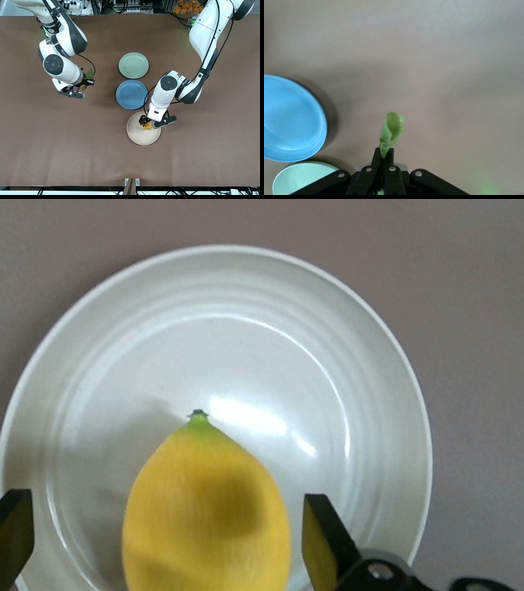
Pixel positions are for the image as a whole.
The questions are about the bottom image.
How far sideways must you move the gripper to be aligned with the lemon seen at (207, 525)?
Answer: 14 mm right
